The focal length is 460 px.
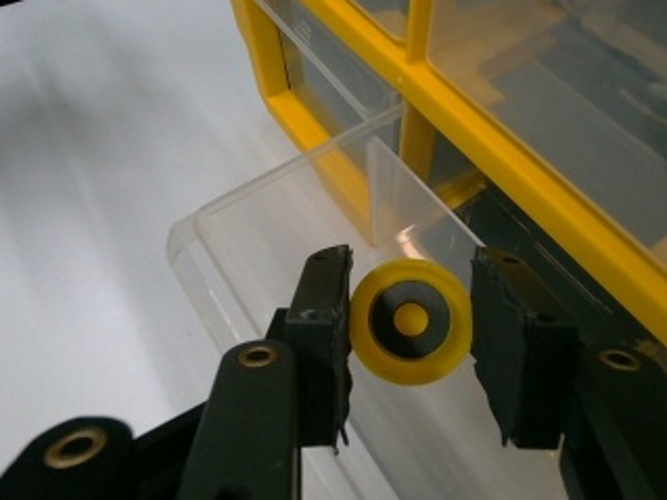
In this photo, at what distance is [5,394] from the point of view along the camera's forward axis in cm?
22.8

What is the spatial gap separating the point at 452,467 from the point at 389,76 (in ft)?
0.534

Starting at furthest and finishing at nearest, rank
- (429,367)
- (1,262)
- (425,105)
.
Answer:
(1,262) → (425,105) → (429,367)

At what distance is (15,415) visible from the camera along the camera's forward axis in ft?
0.731

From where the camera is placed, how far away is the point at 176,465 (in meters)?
0.063

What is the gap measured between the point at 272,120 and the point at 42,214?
151mm

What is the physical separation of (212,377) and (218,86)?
8.21 inches

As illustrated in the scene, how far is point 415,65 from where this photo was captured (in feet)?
0.488

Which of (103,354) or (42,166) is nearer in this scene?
(103,354)

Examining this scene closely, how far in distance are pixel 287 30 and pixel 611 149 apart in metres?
0.152

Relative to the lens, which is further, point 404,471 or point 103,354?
point 103,354

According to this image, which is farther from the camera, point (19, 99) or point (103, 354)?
point (19, 99)

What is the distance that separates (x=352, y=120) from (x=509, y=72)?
11.5 cm

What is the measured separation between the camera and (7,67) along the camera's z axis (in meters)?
0.355

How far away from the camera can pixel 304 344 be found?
7.2cm

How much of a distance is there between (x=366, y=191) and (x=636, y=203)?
0.106 meters

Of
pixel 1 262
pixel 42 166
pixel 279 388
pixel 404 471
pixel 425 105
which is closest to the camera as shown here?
pixel 279 388

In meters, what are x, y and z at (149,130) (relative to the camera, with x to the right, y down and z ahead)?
(-0.122, -0.080, 0.312)

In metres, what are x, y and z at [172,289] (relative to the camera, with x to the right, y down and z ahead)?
(-0.086, 0.021, 0.250)

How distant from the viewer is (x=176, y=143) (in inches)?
12.00

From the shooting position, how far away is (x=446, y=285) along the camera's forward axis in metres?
0.086

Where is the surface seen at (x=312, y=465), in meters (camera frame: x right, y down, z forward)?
(-0.009, 0.094, 0.200)

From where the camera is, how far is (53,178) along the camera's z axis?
0.973 feet
